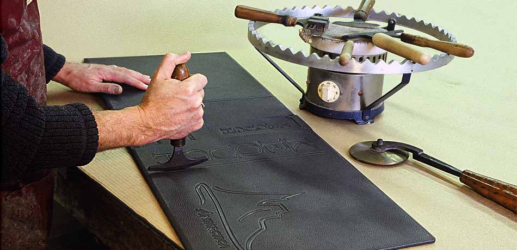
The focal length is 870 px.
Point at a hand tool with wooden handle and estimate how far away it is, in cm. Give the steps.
Pixel: (420, 42)
Edge pixels: (343, 36), (473, 50)
Size in pixels = √((473 - 343)² + (50 - 36)²) = 131 px
True size ≈ 22.3 cm
Distance from the camera = focal length × true size / size in pixels = 870 × 22.3 / 131 = 148.1 cm
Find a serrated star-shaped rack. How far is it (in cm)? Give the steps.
Pixel: (352, 64)
Edge pixels: (247, 38), (455, 41)
Size in pixels = √((455 - 247)² + (41 - 38)²) = 208 px
True size ≈ 37.4 cm
Distance from the camera = focal length × true size / size in pixels = 870 × 37.4 / 208 = 156.4 cm
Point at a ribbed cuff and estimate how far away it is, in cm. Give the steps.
Pixel: (67, 137)
Edge pixels: (46, 167), (86, 106)
Size in pixels = √((86 - 46)² + (167 - 106)²) = 73 px
True size ≈ 11.4 cm
Distance from the camera = focal length × true size / size in pixels = 870 × 11.4 / 73 = 135.9 cm
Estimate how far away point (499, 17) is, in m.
2.192
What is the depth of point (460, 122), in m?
1.716
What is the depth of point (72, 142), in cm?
134.6
